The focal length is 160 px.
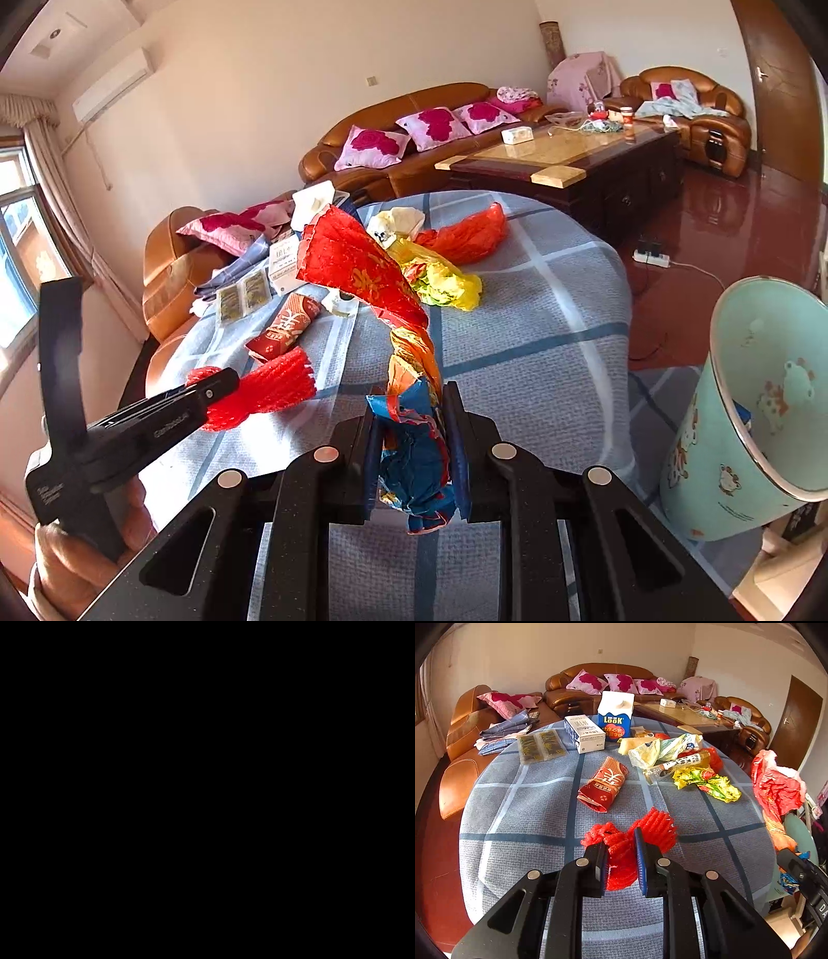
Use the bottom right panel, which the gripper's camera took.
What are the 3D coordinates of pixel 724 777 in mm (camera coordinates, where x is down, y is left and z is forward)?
(-24, -160, 210)

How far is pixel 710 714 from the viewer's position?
139.1 centimetres

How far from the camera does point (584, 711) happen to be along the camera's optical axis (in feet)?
5.395

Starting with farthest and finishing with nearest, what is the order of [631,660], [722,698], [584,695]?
[722,698]
[631,660]
[584,695]

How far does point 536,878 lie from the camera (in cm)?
6.0

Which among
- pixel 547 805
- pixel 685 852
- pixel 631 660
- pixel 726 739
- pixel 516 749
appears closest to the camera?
pixel 685 852

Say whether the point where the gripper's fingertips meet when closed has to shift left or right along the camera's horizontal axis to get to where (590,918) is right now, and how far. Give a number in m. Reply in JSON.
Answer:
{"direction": "left", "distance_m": 0.027}

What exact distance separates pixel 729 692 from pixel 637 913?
13.676ft

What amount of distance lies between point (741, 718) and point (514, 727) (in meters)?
3.079

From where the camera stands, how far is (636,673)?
2179 millimetres

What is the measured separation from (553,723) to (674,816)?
387 mm

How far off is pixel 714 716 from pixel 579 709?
1.517m

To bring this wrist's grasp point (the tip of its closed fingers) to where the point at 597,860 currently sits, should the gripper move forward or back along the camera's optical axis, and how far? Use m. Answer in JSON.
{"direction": "back", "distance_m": 0.048}

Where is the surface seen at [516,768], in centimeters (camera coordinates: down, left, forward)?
(-4.5, 19.4, 24.5)

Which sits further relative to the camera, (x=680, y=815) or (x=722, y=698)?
(x=722, y=698)

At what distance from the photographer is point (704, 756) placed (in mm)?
213

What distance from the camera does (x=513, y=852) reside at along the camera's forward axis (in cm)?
13.7

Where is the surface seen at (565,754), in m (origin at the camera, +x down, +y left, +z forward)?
(-0.078, 0.112, 0.298)

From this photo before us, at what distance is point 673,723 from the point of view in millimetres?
1025

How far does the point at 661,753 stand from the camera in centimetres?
24.9

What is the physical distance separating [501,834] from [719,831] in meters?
0.289

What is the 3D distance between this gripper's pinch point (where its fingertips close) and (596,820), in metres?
0.071

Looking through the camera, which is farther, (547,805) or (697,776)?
(697,776)

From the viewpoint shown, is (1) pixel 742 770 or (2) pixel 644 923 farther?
(1) pixel 742 770

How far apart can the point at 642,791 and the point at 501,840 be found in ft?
0.683

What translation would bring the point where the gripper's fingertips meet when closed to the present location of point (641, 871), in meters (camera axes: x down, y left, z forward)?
(0.005, -0.010, -0.056)

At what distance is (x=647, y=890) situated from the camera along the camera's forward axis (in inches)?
2.54
